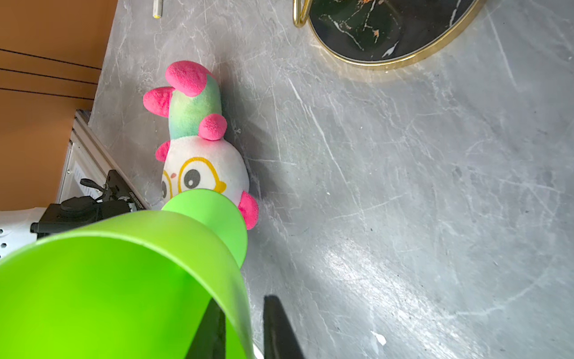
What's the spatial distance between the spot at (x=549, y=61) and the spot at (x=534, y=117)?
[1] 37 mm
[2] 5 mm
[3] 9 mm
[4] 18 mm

1

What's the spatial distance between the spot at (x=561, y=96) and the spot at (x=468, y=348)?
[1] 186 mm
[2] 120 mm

1

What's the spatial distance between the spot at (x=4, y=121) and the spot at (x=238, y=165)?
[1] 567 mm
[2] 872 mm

1

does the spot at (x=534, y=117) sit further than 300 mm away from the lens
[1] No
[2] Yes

1

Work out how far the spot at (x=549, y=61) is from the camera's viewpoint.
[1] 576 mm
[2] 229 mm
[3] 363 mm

2

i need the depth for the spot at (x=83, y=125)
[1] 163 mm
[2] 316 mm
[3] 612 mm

3

